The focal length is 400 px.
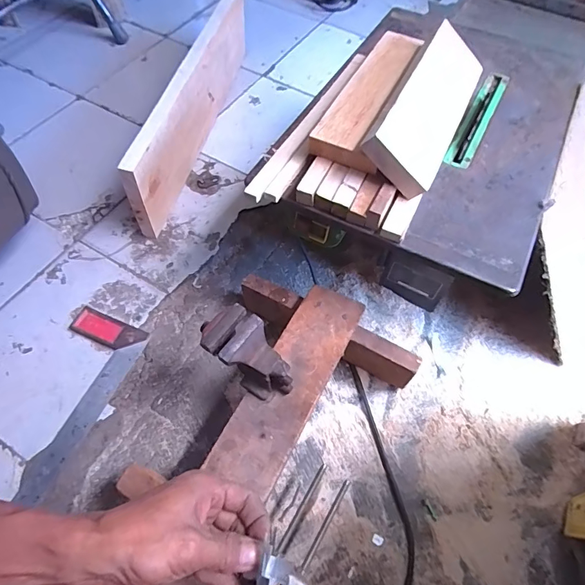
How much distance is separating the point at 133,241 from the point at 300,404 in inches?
17.26

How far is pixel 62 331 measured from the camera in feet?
2.053

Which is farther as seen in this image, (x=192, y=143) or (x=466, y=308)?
(x=192, y=143)

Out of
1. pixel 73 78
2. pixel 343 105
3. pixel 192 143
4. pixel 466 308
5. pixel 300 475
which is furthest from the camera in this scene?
pixel 73 78

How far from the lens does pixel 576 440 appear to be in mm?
549

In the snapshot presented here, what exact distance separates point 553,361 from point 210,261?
582 mm

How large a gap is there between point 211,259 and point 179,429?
0.945ft

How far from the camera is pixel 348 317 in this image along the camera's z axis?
0.540 m

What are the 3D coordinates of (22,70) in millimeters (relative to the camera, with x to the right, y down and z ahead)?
(-629, -517, 941)

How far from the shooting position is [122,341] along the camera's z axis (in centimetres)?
61.6

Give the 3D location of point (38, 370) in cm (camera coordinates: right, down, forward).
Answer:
(-37.6, 11.5, 59.9)

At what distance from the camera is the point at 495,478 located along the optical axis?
54.3 cm

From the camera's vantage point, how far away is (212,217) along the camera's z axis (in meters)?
0.750

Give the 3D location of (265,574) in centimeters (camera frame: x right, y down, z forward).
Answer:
(-2.0, 21.2, 30.5)

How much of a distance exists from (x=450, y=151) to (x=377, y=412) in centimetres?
37.1

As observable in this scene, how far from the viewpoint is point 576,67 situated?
2.049 ft

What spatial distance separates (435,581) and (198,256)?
0.577 meters

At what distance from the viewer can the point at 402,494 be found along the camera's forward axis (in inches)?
21.07

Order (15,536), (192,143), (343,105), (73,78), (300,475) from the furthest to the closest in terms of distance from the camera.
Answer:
(73,78), (192,143), (300,475), (343,105), (15,536)

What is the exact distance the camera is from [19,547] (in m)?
0.274

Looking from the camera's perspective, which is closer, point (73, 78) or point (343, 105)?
point (343, 105)

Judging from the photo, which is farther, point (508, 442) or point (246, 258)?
point (246, 258)

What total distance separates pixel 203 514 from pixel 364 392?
1.126ft
